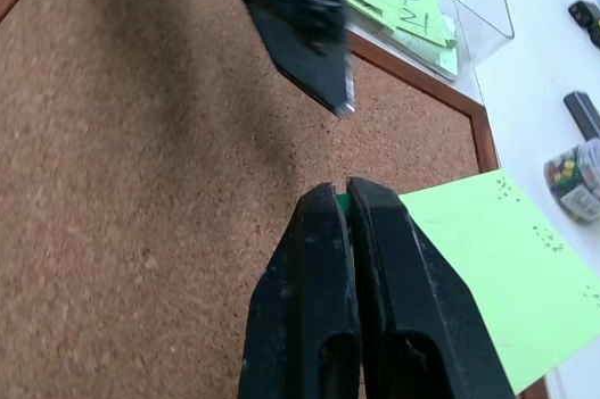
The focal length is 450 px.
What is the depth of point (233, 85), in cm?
20.7
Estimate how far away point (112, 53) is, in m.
0.180
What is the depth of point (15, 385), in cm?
11.4
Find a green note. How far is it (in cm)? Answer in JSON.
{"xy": [483, 212], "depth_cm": 14.6}
